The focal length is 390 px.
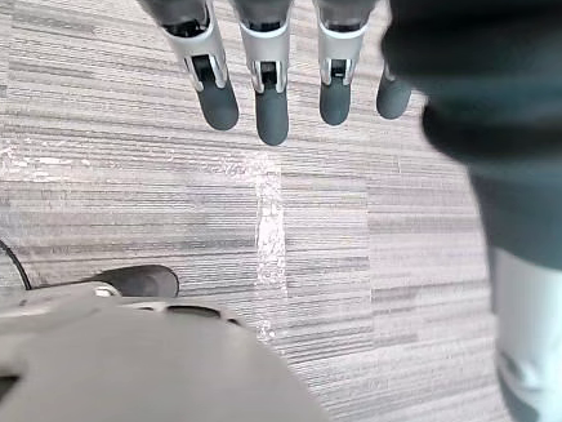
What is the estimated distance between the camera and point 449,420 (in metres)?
0.733

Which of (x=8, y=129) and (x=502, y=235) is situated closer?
(x=502, y=235)

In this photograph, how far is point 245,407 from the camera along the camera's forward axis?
0.135 m

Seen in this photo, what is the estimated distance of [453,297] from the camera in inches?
29.50

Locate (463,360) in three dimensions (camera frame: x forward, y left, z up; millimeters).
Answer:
(755, -352, -286)

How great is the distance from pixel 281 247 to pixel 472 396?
0.501 metres

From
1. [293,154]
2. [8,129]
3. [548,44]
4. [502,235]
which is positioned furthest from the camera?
[293,154]

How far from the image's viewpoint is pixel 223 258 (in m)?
0.569

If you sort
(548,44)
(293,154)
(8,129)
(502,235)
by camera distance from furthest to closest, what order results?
(293,154)
(8,129)
(502,235)
(548,44)

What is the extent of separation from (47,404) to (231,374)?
6.7 centimetres

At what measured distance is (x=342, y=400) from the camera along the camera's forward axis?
0.642 meters

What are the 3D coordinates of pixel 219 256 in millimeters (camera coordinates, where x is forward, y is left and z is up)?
(567, 87, -63)

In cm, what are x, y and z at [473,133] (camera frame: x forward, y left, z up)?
(5.8, -3.0, 1.2)

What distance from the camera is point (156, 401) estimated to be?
4.66 inches

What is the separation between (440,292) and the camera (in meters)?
0.737

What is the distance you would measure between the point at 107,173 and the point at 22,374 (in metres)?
0.425

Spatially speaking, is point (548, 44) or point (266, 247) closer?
point (548, 44)

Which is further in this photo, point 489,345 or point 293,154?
point 489,345

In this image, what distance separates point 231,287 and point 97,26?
399 millimetres

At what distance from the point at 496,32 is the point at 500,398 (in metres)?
0.942

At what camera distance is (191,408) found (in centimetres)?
12.0

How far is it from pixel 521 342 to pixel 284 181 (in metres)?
0.545

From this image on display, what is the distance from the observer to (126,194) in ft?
1.712
